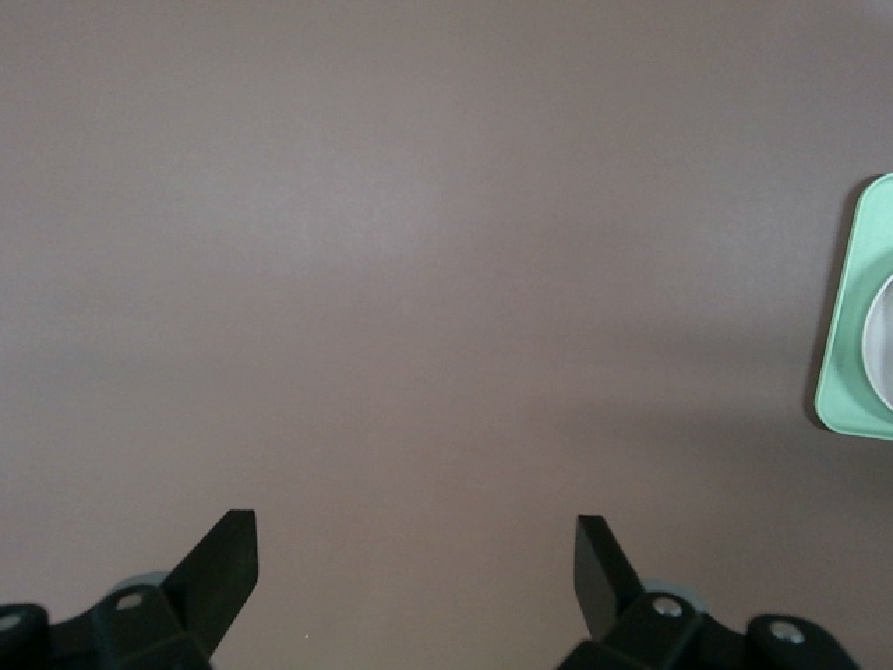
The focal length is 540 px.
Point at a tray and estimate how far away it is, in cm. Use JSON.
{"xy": [847, 405], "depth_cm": 55.9}
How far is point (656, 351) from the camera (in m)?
0.576
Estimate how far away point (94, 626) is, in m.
0.098
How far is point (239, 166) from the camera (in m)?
0.595
